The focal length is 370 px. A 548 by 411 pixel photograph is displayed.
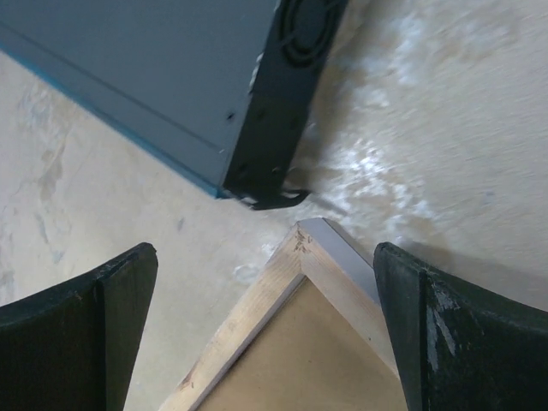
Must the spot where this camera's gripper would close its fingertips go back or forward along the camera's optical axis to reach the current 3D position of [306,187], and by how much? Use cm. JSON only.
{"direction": "forward", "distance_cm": 3.0}

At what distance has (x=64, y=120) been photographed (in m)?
0.325

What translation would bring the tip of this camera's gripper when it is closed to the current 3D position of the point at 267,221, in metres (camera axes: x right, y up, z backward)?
(0.000, 0.009, -0.046)

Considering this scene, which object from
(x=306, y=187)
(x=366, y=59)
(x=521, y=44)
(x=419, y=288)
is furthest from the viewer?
(x=306, y=187)

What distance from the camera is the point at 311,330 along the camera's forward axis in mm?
174

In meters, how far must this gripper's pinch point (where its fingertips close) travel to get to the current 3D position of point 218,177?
0.035

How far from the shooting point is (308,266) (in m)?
0.162

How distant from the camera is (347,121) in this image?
16.5 centimetres

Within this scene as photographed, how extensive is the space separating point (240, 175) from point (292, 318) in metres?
0.075

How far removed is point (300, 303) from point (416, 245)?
0.198ft

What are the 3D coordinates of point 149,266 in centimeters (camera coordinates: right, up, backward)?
(-4.7, -2.3, -14.0)

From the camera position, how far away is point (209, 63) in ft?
0.504

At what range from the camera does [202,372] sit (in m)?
0.209

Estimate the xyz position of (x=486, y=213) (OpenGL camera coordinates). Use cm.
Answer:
(7.7, -0.3, -13.4)

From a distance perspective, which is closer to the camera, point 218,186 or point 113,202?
point 218,186

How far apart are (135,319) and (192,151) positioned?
0.074 meters

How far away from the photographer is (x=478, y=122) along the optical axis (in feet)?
0.442

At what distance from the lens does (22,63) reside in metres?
0.269

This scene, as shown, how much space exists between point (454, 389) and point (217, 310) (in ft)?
0.512

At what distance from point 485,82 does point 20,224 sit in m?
0.447

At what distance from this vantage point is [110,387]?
104mm

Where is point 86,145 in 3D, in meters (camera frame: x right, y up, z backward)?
(-0.155, 0.050, -0.304)

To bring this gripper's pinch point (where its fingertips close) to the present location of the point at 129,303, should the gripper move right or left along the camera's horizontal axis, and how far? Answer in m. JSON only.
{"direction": "left", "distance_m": 0.043}

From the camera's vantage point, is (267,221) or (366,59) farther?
(267,221)

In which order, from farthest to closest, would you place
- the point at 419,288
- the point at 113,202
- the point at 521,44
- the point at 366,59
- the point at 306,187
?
the point at 113,202 → the point at 306,187 → the point at 366,59 → the point at 521,44 → the point at 419,288

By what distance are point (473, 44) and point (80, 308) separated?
0.498 feet

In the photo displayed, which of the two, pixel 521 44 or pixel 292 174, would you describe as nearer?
pixel 521 44
